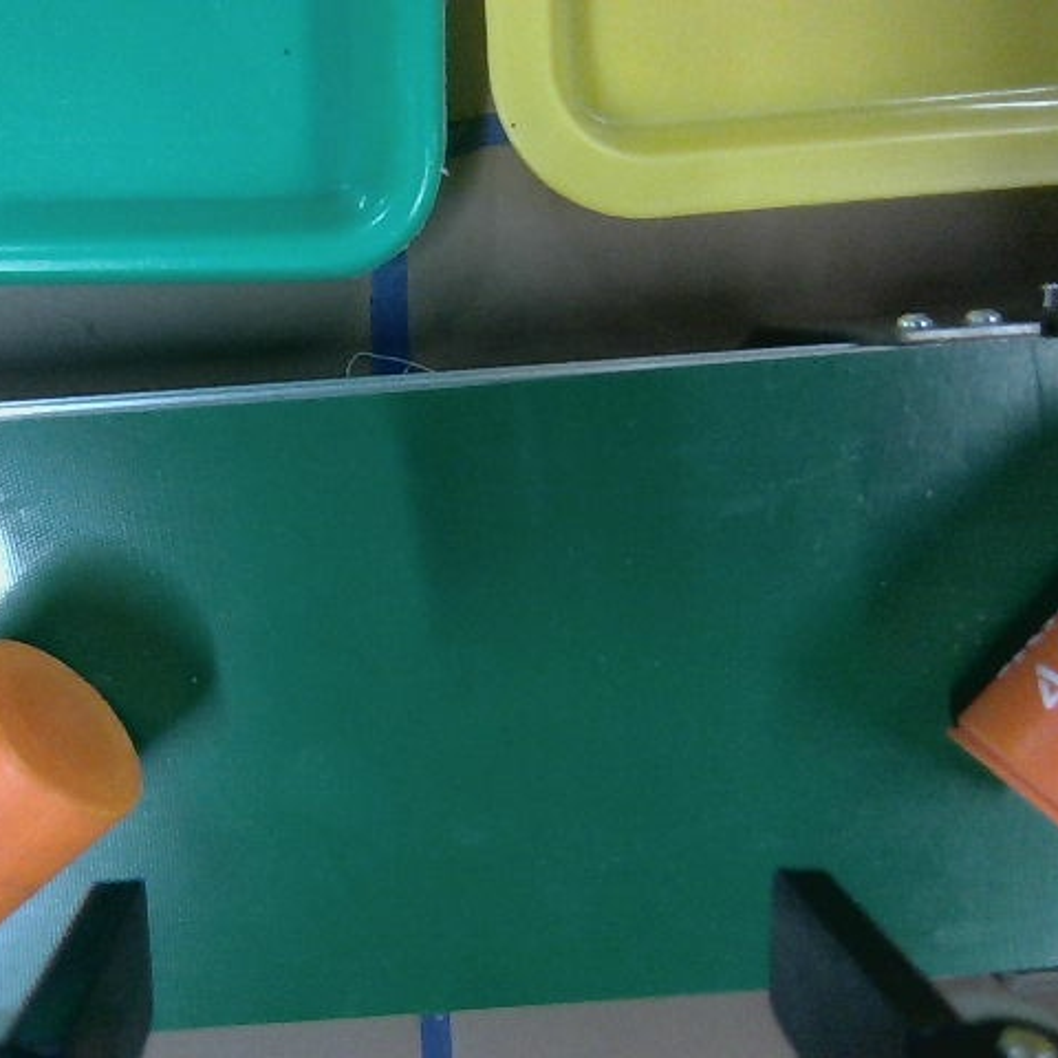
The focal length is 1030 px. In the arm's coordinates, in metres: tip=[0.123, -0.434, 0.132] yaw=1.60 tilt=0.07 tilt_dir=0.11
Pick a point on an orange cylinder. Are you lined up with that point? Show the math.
Orange cylinder: at (7, 770)
Where the gripper would land: (429, 737)
Error right in the picture ≈ -0.080 m
Error up in the picture ≈ 0.008 m, after correcting for the viewing angle (in raw pixels, the point is below the landing spot)
Picture right, in the arm's axes = (cos(yaw), sin(yaw)) = (cos(1.60), sin(1.60)) = (-0.029, 1.000)
Picture up, in the arm's axes = (-sin(yaw), cos(yaw)) = (-1.000, -0.029)
Move = error right × picture right + error up × picture up = -0.080 × (-0.029, 1.000) + 0.008 × (-1.000, -0.029) = (-0.006, -0.080) m
Goal = tip + move = (0.123, -0.434) + (-0.006, -0.080) = (0.117, -0.514) m
Length of the move = √((-0.006)² + (-0.080)²) = 0.080 m
Lined up (within 0.02 m)? 0.080 ≥ 0.02, so no
